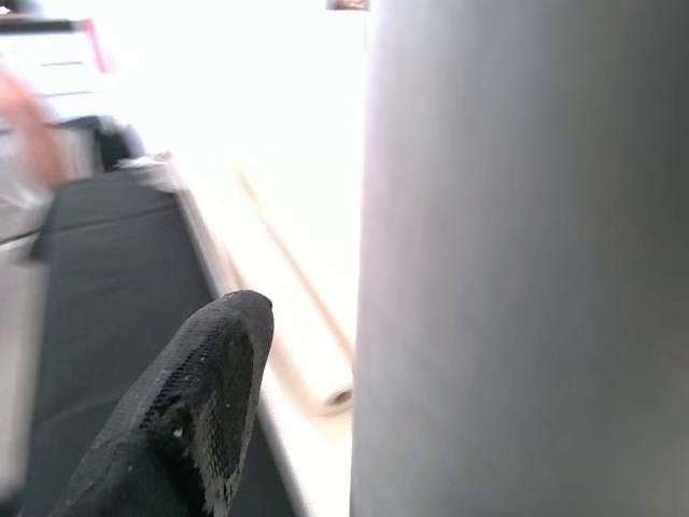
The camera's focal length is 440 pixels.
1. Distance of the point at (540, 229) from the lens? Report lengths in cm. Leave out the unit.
4.8
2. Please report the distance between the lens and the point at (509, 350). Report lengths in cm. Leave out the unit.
5.3
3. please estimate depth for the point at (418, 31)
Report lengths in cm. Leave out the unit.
6.2
